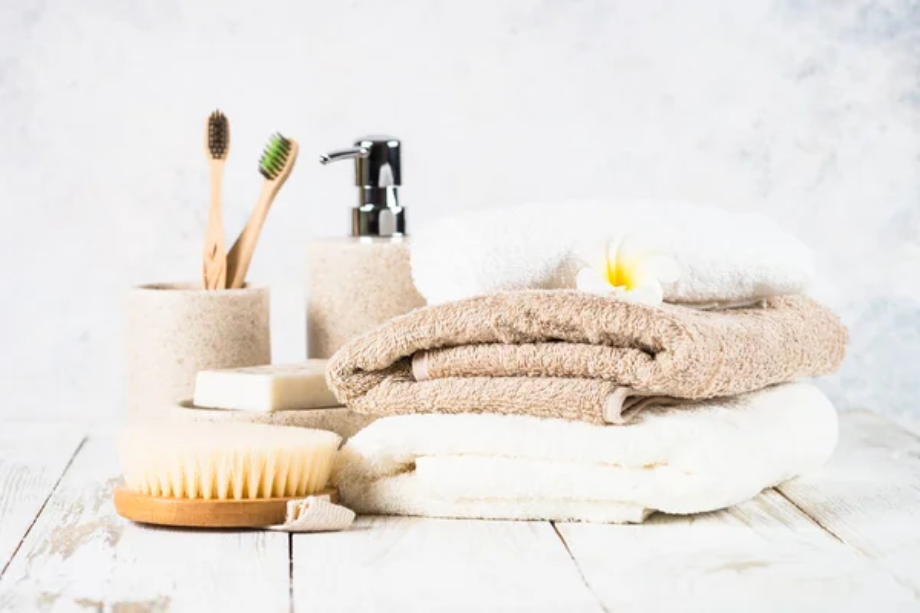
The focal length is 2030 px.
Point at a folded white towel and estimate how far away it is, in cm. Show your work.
Position in the image: (586, 462)
Edges: (333, 480), (834, 443)
Apparent span = √((834 - 333)² + (480 - 443)²) = 502 px
Actual span ≈ 25.4 cm
Depth = focal length · actual span / apparent span = 2030 · 25.4 / 502 = 102.7 cm
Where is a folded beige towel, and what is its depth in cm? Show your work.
Position in the image: (577, 354)
Edges: (328, 368), (844, 340)
Apparent span = √((844 - 328)² + (368 - 340)²) = 517 px
Actual span ≈ 26.1 cm
Depth = focal length · actual span / apparent span = 2030 · 26.1 / 517 = 102.5 cm
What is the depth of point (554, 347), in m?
1.02
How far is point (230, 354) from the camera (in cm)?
120.8
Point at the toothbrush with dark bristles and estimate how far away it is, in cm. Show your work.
Position in the image: (213, 215)
Edges: (213, 288), (216, 111)
Apparent span = √((216 - 213)² + (288 - 111)²) = 177 px
Actual span ≈ 10.8 cm
Depth = focal length · actual span / apparent span = 2030 · 10.8 / 177 = 123.9 cm
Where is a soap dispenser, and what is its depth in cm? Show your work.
Position in the image: (362, 255)
Edges: (330, 356), (388, 137)
Apparent span = √((388 - 330)² + (356 - 137)²) = 227 px
Actual span ≈ 13.6 cm
Depth = focal length · actual span / apparent span = 2030 · 13.6 / 227 = 121.6 cm
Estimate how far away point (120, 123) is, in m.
1.48
